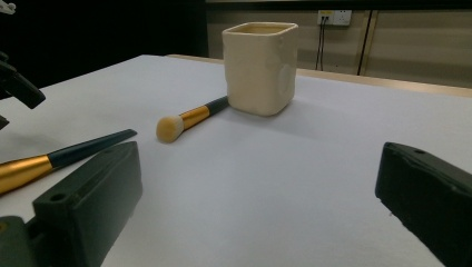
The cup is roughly 9 centimeters across.
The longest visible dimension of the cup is 13 centimeters.
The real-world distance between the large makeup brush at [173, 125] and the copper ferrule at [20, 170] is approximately 15 centimeters.
